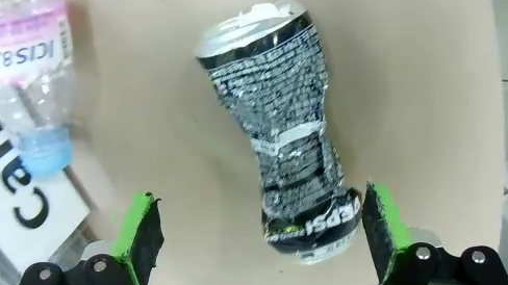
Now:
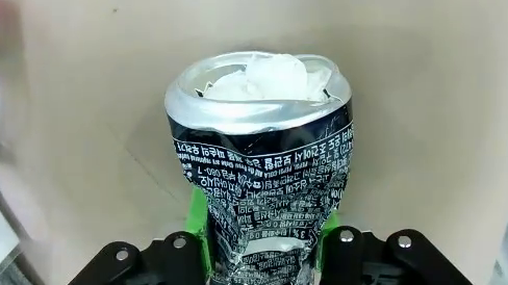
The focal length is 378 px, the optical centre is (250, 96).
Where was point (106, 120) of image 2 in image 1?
[163, 86]
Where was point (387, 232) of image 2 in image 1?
[400, 157]
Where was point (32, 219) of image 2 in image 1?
[101, 189]
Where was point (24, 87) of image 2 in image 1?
[94, 70]
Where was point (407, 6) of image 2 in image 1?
out of view
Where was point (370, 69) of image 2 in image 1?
[356, 17]
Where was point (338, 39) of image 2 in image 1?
out of view
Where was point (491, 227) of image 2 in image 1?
[492, 147]
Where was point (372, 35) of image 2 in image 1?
out of view
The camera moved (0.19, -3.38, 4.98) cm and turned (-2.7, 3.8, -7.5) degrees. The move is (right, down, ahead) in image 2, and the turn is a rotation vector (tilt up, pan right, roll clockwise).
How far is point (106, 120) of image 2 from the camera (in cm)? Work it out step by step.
Same point in image 1: (163, 86)
Lens distortion: too large to triangulate
Depth by eye ≈ 16.0 cm
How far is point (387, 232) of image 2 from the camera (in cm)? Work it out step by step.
Same point in image 1: (400, 157)
Lens distortion: too large to triangulate
Depth by eye ≈ 18.5 cm
